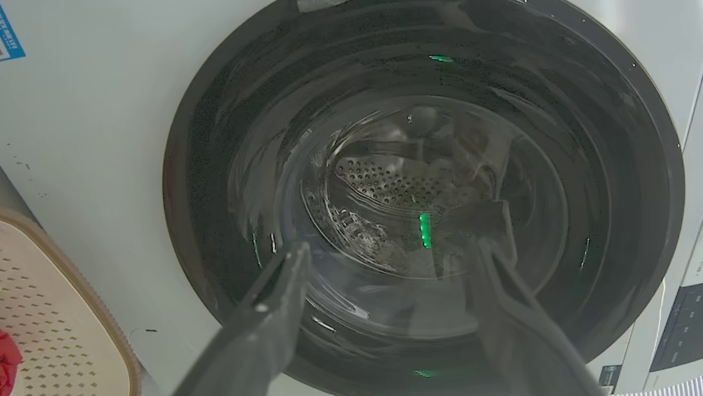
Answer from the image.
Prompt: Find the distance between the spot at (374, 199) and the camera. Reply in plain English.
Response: The camera is 48.3cm from the spot at (374, 199).

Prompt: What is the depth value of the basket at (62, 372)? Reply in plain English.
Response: The basket at (62, 372) sits about 49.5cm away.

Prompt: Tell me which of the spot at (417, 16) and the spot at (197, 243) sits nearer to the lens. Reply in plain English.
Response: The spot at (417, 16) is nearer the lens.

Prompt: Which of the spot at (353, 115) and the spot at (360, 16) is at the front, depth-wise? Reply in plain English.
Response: Pretty sure it's the spot at (360, 16).

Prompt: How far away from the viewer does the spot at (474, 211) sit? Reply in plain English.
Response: The camera is 45.4cm from the spot at (474, 211).

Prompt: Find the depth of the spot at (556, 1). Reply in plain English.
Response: Roughly 28.5cm from the viewpoint.

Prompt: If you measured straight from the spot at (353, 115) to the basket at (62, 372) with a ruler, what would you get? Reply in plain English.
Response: My estimate is 45.8cm.

